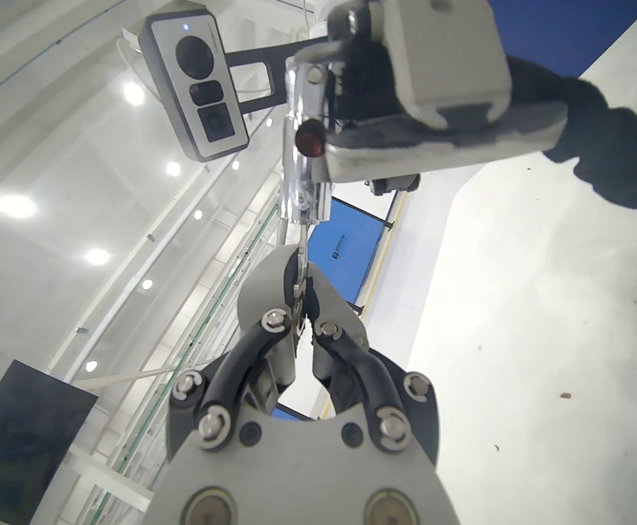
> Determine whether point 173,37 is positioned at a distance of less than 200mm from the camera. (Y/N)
Y.
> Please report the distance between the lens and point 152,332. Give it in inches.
184.3in.
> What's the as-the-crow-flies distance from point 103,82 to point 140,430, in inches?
219.3in.
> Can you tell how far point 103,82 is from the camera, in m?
2.674m.
